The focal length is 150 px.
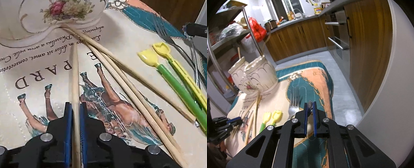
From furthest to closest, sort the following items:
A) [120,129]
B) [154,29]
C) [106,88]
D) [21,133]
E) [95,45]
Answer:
1. [154,29]
2. [95,45]
3. [106,88]
4. [120,129]
5. [21,133]

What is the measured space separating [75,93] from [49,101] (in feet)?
0.082

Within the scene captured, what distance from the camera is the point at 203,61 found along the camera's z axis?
0.218 m

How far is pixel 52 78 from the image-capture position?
5.73 inches

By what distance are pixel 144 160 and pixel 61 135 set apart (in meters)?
0.048

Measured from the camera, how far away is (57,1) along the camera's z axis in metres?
0.142

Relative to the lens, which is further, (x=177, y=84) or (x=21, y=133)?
(x=177, y=84)

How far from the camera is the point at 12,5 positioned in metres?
0.108

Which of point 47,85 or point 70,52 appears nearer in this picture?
point 47,85

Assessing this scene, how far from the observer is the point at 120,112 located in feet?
0.459

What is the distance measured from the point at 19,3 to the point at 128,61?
0.441 feet

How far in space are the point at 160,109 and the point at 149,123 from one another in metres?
0.022

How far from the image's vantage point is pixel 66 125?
92 mm

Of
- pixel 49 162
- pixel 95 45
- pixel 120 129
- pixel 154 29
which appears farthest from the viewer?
pixel 154 29

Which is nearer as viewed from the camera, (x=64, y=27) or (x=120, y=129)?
(x=120, y=129)

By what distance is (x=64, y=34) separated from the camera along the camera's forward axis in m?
0.187

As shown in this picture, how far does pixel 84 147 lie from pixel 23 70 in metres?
0.108

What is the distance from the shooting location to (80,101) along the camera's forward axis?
138 mm

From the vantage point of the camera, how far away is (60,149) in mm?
73

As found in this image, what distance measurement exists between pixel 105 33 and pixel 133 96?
10.4cm

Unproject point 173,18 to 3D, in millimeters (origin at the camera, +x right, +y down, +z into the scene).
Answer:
(277, -237, 507)

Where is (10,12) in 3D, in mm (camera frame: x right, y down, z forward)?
(-84, -66, 112)

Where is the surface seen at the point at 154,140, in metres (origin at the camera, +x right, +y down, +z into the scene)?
(0.049, 0.052, 0.129)
